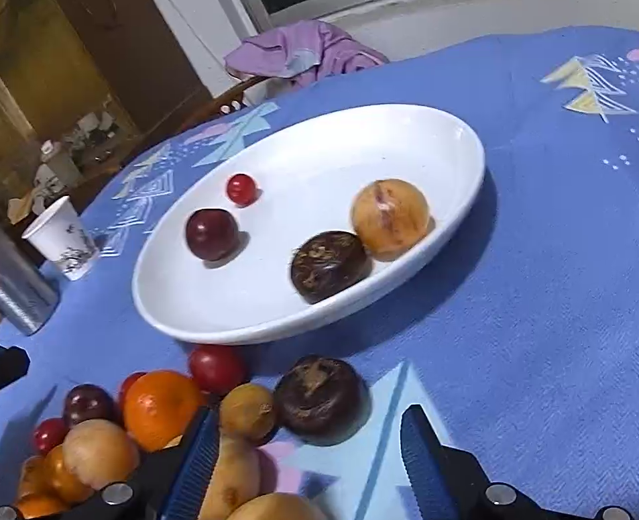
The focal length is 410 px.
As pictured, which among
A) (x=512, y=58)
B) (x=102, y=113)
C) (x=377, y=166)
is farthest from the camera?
(x=102, y=113)

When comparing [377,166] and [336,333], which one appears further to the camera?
[377,166]

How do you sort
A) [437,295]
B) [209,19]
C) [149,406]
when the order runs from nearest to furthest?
1. [149,406]
2. [437,295]
3. [209,19]

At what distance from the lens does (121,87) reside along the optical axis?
3.585 ft

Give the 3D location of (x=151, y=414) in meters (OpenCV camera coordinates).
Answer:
(-0.081, 0.073, 0.177)

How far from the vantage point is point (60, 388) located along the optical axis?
0.954 ft

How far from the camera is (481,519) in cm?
6.6

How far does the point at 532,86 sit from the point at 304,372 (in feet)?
1.148

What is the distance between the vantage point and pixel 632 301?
6.31 inches

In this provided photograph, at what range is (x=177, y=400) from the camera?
7.24 inches

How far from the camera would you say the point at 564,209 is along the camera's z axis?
0.727ft

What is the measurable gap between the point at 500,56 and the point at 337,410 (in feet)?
1.456

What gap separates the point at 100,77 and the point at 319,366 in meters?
1.226

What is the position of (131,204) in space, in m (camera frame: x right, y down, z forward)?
(-0.257, -0.081, 0.525)

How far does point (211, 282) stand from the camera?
287 mm

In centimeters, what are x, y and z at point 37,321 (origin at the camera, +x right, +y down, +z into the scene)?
(-32.5, 6.2, 39.3)

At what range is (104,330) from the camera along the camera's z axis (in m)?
0.325

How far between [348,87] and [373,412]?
425 millimetres

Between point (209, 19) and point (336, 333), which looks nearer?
point (336, 333)

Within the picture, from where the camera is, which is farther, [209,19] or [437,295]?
[209,19]

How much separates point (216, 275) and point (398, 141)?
17.8cm

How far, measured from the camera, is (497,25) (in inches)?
41.33

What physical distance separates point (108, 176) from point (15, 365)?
3.523ft
